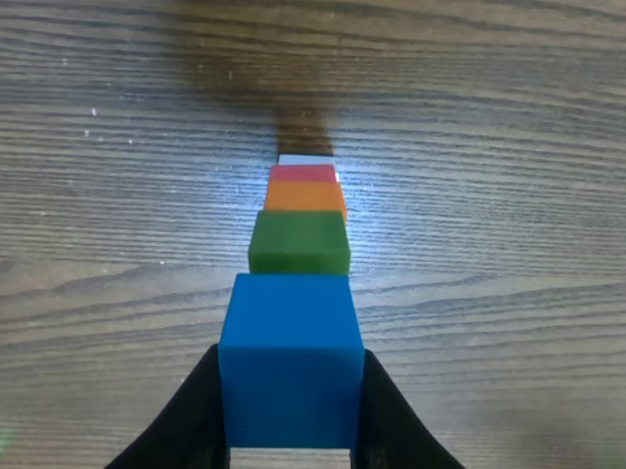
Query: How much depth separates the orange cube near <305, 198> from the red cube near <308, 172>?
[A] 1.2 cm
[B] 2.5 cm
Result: B
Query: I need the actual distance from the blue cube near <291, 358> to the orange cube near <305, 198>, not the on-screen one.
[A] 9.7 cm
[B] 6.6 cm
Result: B
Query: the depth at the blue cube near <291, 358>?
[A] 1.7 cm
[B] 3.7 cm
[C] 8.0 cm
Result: C
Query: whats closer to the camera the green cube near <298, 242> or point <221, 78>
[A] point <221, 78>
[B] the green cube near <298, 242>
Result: B
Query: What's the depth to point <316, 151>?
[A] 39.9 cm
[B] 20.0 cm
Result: B
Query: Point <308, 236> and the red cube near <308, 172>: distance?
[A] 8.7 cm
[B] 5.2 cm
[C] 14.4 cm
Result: B
